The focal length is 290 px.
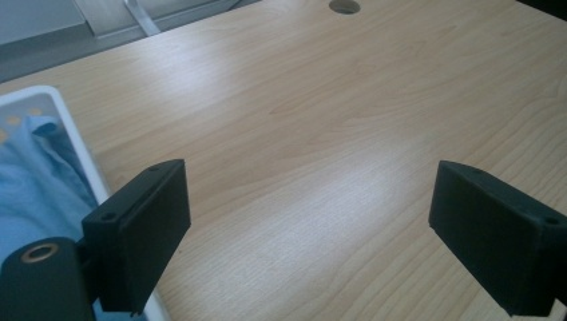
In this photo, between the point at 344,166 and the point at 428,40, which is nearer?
the point at 344,166

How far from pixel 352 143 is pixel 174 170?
22.5 centimetres

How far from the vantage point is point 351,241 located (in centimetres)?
22.9

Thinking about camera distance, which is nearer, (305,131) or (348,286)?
(348,286)

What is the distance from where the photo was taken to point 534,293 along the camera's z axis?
0.210 feet

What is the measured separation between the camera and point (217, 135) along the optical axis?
289 millimetres

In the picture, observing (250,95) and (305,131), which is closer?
(305,131)

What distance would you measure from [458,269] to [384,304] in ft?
0.215

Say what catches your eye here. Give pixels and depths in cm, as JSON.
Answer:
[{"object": "basket", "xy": [74, 130], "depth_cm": 19.2}]

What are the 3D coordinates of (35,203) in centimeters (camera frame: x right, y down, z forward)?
(-16.8, 2.9, 19.5)

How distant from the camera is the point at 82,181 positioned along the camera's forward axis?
206 mm

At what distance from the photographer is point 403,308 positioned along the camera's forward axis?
7.94 inches

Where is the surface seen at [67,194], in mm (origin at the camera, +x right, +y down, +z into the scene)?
(-142, 22, 189)

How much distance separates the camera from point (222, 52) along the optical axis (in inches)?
14.54

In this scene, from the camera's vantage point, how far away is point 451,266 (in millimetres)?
219

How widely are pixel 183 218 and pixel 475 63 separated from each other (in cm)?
41.9

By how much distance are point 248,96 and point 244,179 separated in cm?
10.8

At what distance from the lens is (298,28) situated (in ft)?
1.335
